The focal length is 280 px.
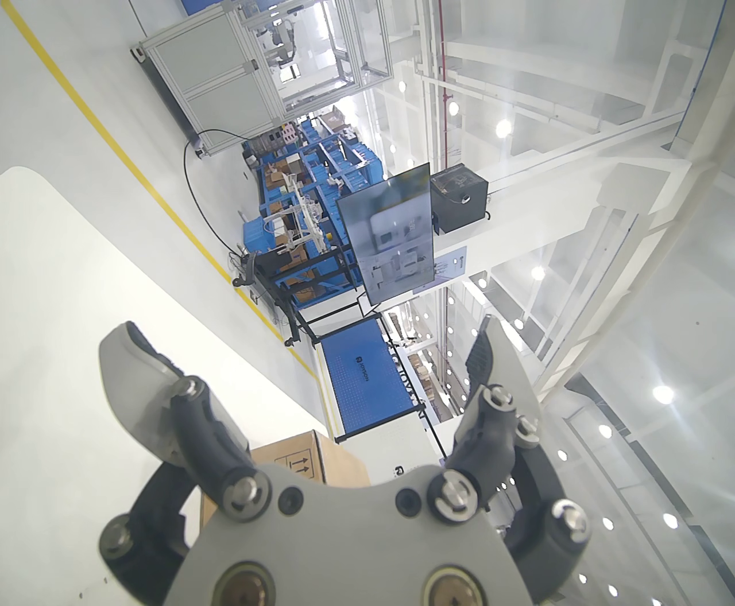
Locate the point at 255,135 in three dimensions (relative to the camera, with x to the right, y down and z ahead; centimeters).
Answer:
(-96.6, -173.8, 270.8)

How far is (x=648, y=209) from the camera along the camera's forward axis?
3138 millimetres

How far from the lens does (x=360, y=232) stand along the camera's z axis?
2.497 m

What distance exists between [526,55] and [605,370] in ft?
16.383

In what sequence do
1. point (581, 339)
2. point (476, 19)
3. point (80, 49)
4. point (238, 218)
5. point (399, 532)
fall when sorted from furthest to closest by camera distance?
point (581, 339)
point (476, 19)
point (238, 218)
point (80, 49)
point (399, 532)

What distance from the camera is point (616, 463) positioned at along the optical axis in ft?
14.186

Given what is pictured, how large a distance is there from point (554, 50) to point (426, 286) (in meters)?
3.346

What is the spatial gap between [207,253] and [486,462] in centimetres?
231.7

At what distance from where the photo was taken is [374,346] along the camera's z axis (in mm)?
3978

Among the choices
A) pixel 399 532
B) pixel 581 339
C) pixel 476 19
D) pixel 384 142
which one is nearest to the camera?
pixel 399 532

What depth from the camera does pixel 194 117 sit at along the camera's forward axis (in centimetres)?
242.8

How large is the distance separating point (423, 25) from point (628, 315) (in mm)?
5488

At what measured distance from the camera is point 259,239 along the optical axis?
9.215 feet

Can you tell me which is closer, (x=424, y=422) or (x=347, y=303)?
(x=424, y=422)

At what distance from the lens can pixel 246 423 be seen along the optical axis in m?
0.501

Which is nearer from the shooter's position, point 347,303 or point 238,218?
point 238,218

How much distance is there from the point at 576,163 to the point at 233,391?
4769 mm

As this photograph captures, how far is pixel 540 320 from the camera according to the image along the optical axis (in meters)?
4.813

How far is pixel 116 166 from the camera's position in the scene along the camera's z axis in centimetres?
138.9

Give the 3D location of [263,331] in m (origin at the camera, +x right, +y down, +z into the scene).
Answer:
(-0.812, 0.219, 2.542)

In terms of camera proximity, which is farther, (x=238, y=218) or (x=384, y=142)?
(x=384, y=142)

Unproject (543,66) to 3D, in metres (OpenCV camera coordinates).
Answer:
(2.445, -3.079, 3.228)

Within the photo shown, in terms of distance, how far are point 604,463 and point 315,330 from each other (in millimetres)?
5599
